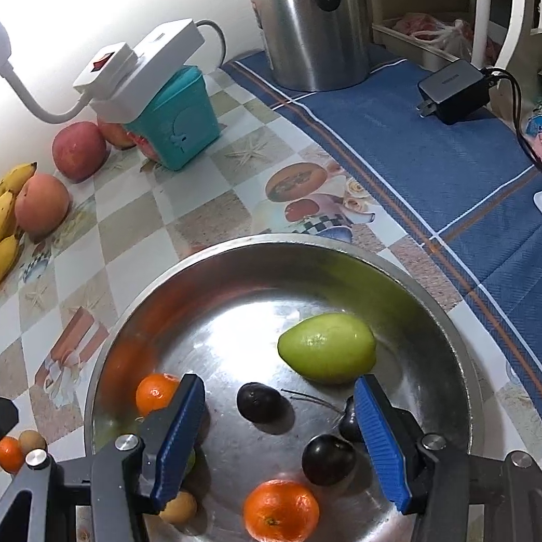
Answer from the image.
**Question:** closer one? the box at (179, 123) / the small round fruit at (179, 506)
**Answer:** small round fruit

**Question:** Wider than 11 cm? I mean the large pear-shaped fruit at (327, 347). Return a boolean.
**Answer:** False

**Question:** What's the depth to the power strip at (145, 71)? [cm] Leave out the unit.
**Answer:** 19.0

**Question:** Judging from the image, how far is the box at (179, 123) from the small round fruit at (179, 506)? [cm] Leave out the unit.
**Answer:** 30.4

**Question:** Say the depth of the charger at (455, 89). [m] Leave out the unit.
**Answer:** 0.218

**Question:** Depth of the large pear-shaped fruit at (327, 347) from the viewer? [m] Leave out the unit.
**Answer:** 0.163

